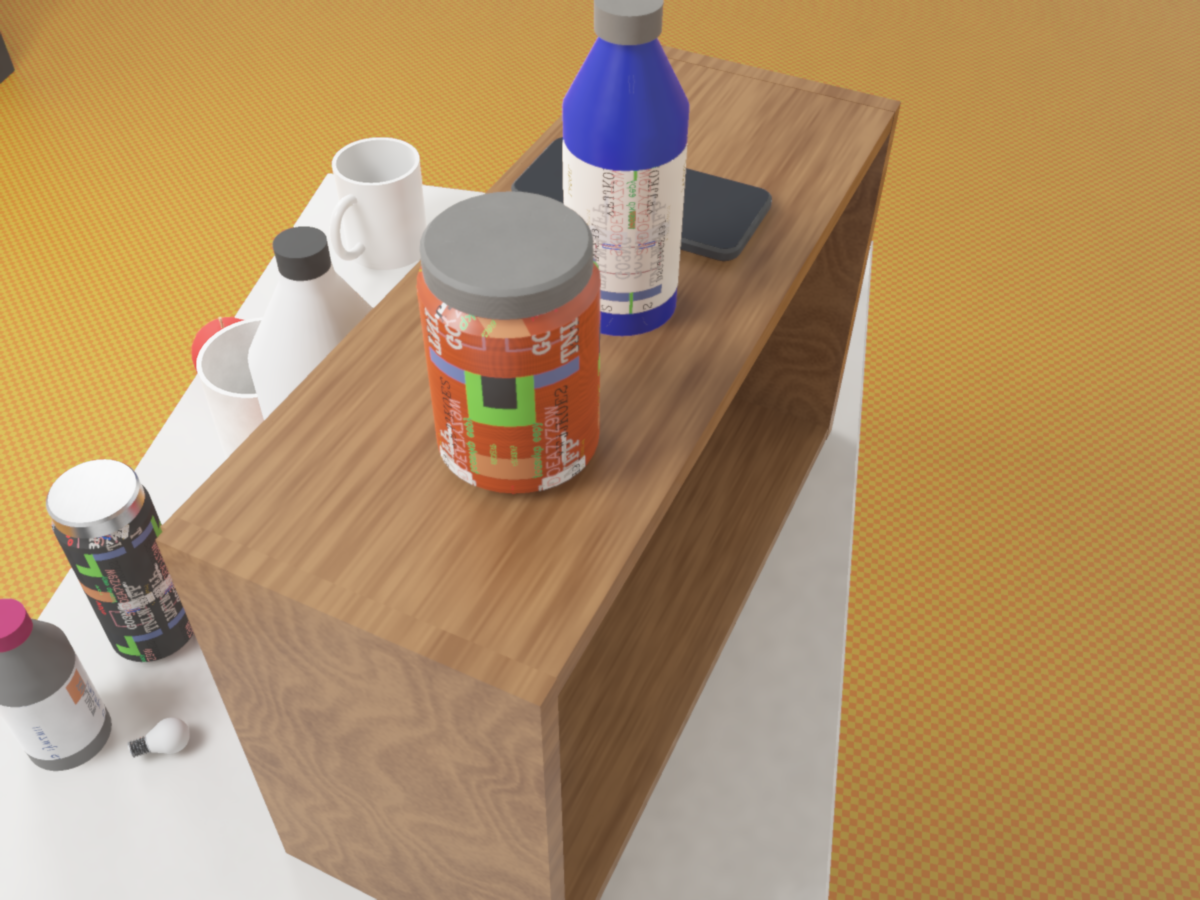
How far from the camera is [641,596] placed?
2.793ft

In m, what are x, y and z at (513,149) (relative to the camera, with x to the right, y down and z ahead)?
(-0.178, -0.617, 2.414)

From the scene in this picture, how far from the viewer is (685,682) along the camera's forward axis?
801 mm

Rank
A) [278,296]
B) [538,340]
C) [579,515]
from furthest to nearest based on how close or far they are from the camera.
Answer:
[278,296], [579,515], [538,340]

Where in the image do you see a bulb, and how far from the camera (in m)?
(162, 738), 0.762 m

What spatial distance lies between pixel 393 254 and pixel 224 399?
0.312 m

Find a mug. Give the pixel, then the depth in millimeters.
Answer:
(378,208), 1089 millimeters

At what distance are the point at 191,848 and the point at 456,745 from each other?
1.036 feet

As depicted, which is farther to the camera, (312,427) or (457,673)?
(312,427)

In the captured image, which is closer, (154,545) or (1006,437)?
(154,545)

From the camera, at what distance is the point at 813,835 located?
29.18 inches

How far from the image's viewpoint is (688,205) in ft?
2.212

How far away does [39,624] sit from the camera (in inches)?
28.22

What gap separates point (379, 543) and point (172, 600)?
35.4 cm

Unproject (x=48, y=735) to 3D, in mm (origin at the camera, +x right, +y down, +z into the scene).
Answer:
(-346, 179, 738)

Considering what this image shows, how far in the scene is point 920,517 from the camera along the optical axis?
1731mm

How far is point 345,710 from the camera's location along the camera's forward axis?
0.541 metres

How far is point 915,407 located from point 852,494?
1004 mm

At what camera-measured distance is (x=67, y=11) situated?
2.822 metres
